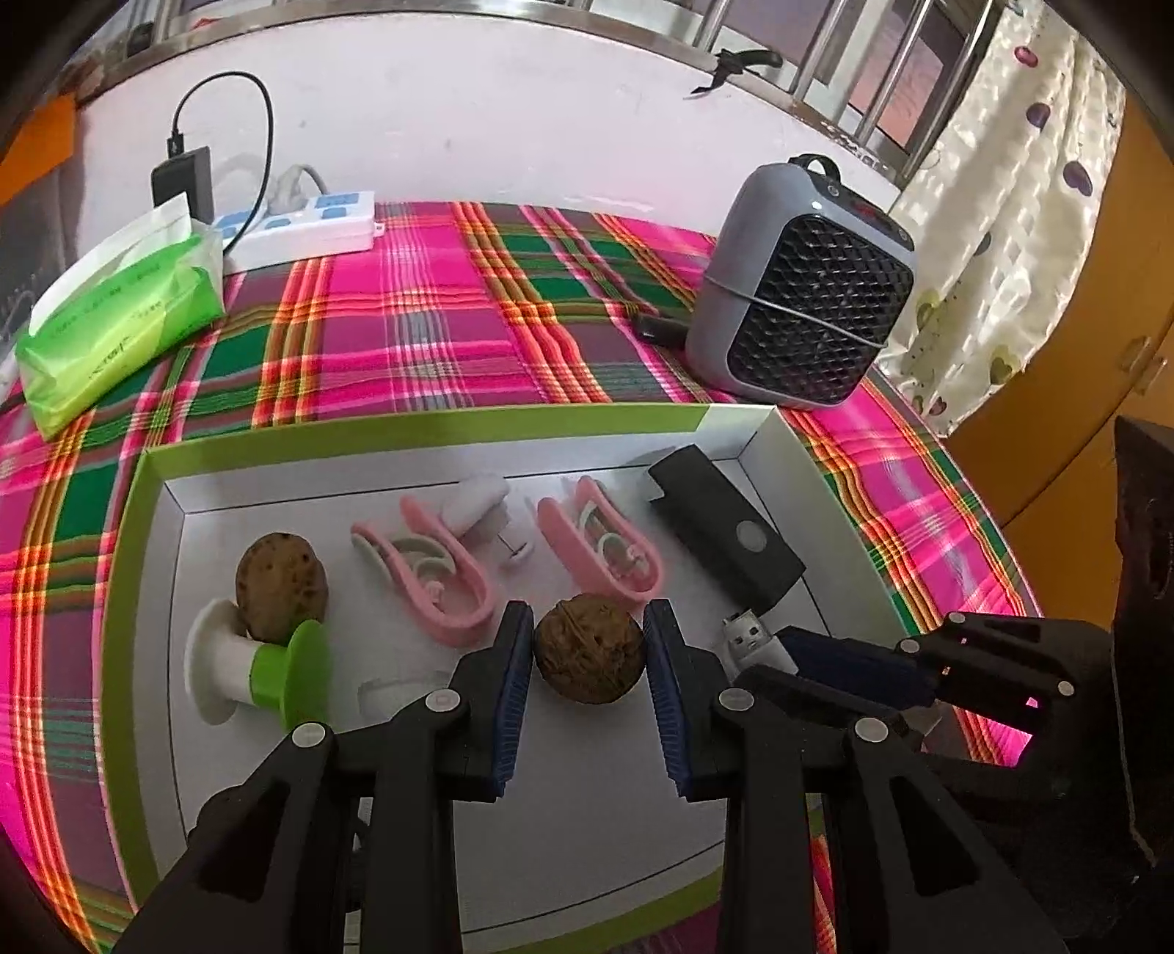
> Tell me the width of the walnut at pixel <588, 647> in the real world. Report lengths in cm. Just the number.
2.9
> Please give distance of the plaid cloth at pixel <470, 306> from the walnut at pixel <588, 647>. Report lengths in cm. Just the number.
20.1
